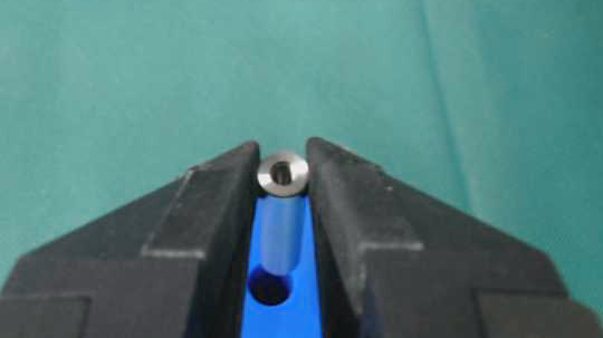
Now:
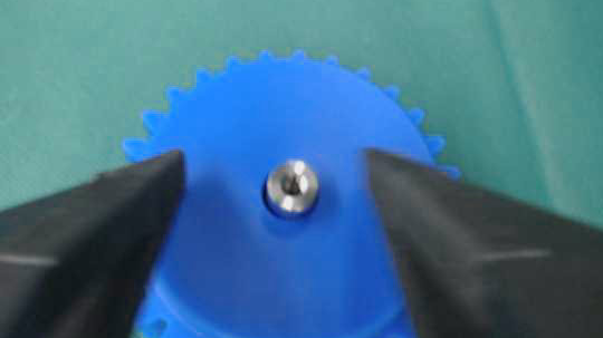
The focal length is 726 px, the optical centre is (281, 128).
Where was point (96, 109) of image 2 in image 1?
[115, 204]
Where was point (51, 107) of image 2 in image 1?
[77, 201]
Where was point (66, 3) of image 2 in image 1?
[90, 110]
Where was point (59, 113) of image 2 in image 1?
[83, 206]
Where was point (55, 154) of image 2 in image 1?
hidden
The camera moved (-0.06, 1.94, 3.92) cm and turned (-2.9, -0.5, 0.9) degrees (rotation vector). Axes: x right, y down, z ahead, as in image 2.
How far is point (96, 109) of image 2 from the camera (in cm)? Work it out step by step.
Match in image 1: (115, 204)
Lens distortion: small
Without the rotation = (115, 204) rotated by (2.9, 0.5, -0.9) degrees = (123, 169)
Disparity in y = 169 - 109 = 60 px
Pixels from centre = 169 - 128 = 41 px
Depth = (focal length * move down - pixels from centre * move ahead) / disparity = (726 * 1.94 - 41 * 3.92) / 60 = (1408.44 - 160.72) / 60 = 1247.72 / 60 = 20.8 cm
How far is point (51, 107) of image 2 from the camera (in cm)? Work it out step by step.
Match in image 1: (77, 201)
Lens distortion: small
Without the rotation = (77, 201) rotated by (2.9, 0.5, -0.9) degrees = (85, 167)
Disparity in y = 167 - 107 = 60 px
Pixels from centre = 167 - 128 = 39 px
Depth = (focal length * move down - pixels from centre * move ahead) / disparity = (726 * 1.94 - 39 * 3.92) / 60 = (1408.44 - 152.88) / 60 = 1255.56 / 60 = 20.9 cm
